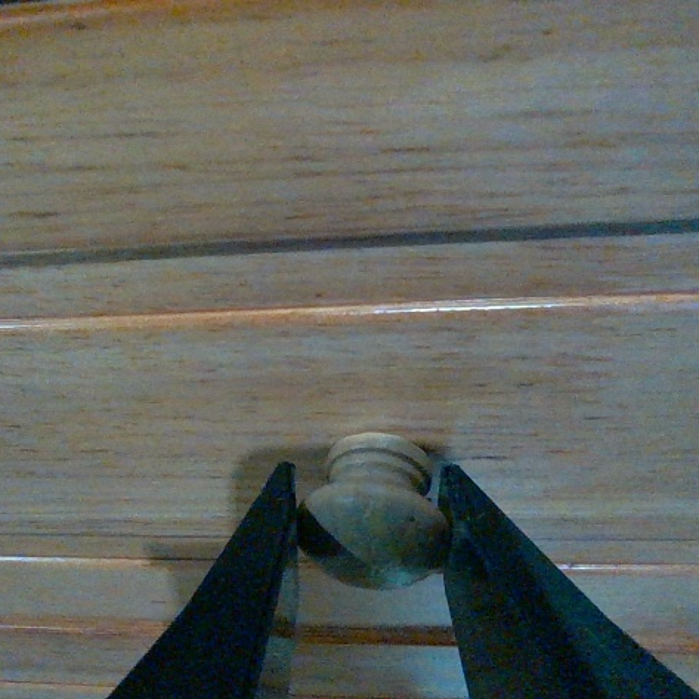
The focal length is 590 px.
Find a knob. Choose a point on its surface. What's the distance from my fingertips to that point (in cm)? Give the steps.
Where the fingertips would meet: pixel (365, 487), depth ≈ 10.2 cm
Knob: pixel (371, 531), depth ≈ 8.6 cm
Ahead = object depth − fingertip depth = 8.6 − 10.2 = -1.6 cm
Right of the fingertips ≈ -0.1 cm
Down from the fingertips ≈ 0.3 cm
Total distance = √(ahead² + right² + down²) = √((-1.6)² + (-0.1)² + 0.3²) = 1.6 cm
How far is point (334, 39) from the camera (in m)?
0.060
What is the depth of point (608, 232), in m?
0.071
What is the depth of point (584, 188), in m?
0.068
